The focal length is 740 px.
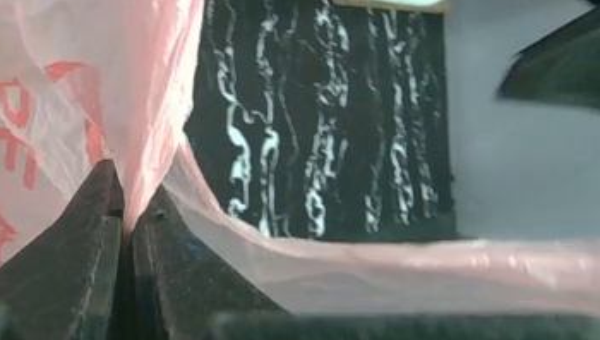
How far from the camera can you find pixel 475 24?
95.1 centimetres

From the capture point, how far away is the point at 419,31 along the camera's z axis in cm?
86.1

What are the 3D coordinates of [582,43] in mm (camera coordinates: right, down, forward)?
(77, -36, 225)

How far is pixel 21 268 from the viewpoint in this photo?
8.7 centimetres

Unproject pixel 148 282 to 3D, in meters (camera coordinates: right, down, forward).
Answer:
(-0.018, 0.013, 0.087)

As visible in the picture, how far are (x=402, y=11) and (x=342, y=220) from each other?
24.5 centimetres

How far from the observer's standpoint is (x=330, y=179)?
0.72 meters

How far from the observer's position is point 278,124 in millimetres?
658

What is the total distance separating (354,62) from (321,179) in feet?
0.41

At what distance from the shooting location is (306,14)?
2.248 ft

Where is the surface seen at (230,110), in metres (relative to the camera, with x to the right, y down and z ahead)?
(-0.056, -0.048, 0.605)

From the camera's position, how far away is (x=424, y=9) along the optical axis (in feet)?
2.81

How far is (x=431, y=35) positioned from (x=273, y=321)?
87.4 centimetres

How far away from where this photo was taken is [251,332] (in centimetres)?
3.5

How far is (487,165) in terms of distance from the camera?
964mm
